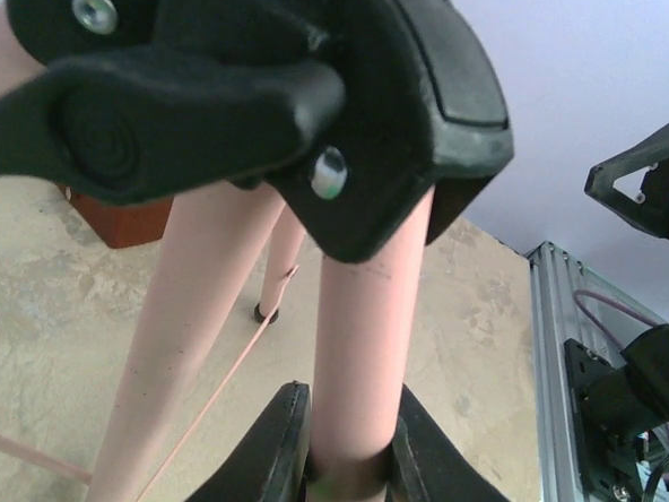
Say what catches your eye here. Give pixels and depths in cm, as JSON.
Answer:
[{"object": "tube", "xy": [348, 469], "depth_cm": 7.1}]

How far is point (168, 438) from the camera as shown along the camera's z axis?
0.28m

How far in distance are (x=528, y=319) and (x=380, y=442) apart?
54.7 centimetres

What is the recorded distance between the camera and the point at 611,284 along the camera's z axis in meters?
0.75

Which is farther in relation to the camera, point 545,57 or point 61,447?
point 545,57

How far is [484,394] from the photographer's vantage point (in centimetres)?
43.1

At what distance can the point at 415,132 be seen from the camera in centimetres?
4.9

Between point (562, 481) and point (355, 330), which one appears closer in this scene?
point (355, 330)

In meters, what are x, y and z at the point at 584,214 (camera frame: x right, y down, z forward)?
(0.394, -0.058, 0.687)

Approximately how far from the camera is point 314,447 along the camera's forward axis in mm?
73

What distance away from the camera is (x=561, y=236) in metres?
0.72

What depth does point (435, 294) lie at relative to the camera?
1.651ft

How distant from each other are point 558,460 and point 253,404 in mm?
305

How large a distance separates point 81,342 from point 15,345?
0.118 feet

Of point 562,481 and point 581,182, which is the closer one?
point 562,481

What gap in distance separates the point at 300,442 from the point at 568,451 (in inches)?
18.26

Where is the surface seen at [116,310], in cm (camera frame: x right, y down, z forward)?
(-15.6, 4.3, 31.6)

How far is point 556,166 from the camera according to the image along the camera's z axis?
0.65m
